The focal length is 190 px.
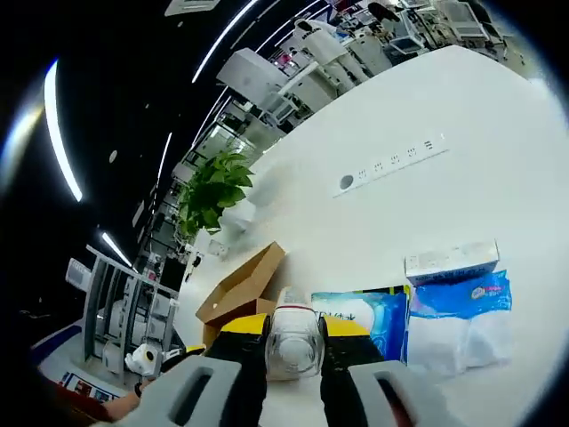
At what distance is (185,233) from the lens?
656mm

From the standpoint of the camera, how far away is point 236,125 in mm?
5106

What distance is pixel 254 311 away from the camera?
1.246ft

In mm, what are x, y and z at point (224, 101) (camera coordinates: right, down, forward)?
(-2108, -3830, 4399)

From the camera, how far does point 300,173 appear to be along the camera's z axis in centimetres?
61.6

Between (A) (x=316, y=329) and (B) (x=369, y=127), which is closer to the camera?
(A) (x=316, y=329)

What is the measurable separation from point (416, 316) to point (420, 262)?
6.0 centimetres

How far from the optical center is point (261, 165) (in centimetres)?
102.9

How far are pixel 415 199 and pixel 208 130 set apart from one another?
21.136 ft

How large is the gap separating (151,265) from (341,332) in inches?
256.95

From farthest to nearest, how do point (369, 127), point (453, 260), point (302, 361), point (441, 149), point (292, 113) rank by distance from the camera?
point (292, 113), point (369, 127), point (441, 149), point (453, 260), point (302, 361)

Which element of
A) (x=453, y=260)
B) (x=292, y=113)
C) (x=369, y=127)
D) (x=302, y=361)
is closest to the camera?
(x=302, y=361)

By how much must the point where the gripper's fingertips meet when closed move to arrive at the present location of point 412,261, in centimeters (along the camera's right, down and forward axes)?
(12.3, -1.8, 5.3)

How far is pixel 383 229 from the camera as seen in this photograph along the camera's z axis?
299 millimetres

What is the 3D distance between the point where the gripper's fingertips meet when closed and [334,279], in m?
0.214

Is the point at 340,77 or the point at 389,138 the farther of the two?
the point at 340,77

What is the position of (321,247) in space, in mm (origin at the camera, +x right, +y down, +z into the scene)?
(56, 39, 393)

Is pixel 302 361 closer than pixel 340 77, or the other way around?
pixel 302 361

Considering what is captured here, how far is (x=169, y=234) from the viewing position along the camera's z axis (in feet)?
16.637

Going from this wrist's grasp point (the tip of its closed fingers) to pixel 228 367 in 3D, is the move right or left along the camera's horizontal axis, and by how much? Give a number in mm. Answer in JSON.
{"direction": "left", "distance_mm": 36}

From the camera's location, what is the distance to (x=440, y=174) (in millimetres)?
244

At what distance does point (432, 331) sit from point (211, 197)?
2.212ft

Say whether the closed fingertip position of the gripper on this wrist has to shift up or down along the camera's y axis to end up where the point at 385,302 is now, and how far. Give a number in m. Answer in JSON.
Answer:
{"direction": "down", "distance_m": 0.031}

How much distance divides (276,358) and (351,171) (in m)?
0.431

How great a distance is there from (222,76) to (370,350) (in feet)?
19.050

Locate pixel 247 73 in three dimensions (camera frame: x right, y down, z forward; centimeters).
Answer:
(-124.2, -411.3, 356.2)

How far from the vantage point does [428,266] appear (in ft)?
0.536
